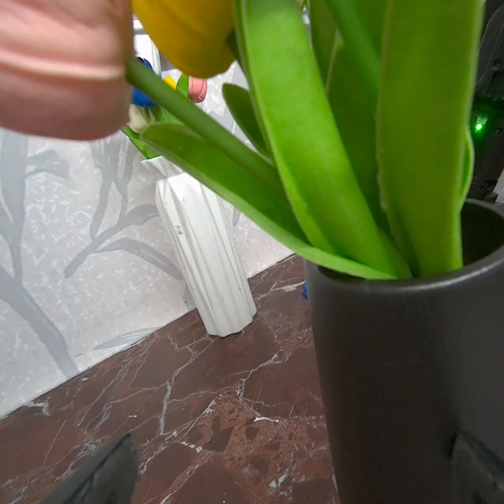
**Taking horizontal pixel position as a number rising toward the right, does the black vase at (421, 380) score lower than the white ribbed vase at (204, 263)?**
no

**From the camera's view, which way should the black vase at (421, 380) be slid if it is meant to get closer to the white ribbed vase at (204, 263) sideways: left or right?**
left

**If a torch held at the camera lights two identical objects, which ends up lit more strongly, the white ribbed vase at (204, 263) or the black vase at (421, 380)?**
the black vase

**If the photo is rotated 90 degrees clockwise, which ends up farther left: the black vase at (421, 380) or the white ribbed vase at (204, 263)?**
the black vase

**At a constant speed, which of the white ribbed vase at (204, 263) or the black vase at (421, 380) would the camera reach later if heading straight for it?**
the white ribbed vase

